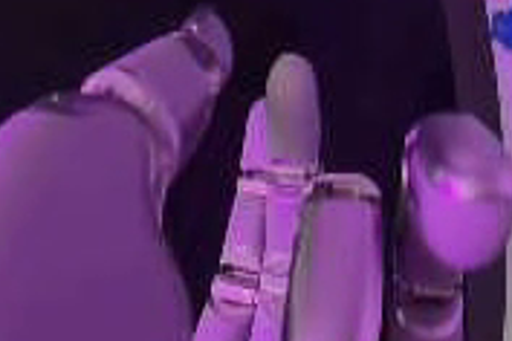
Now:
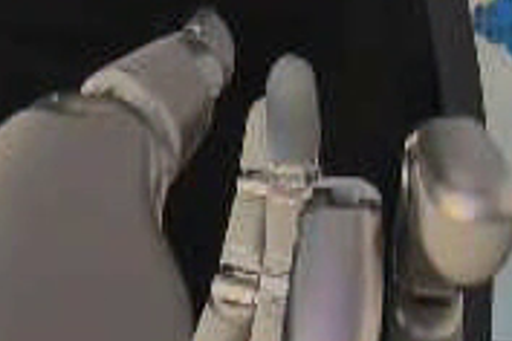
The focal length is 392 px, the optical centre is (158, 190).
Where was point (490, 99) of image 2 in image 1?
[507, 111]
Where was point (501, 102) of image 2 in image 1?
out of view
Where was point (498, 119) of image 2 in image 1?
out of view
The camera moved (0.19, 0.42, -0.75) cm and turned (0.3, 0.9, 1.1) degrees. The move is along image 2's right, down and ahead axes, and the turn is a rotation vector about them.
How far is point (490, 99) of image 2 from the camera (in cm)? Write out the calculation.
Same point in image 1: (507, 111)
Lens distortion: too large to triangulate
Depth by eye ~ 21.3 cm
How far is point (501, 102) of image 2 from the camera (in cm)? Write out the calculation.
Same point in image 1: out of view, so can't triangulate
Depth by eye ~ 19.9 cm
